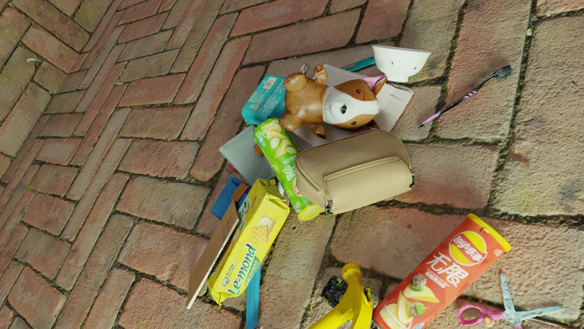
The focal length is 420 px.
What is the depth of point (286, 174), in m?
0.810
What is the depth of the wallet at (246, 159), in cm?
94.5
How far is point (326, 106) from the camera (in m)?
0.745
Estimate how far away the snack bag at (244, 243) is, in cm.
83.4
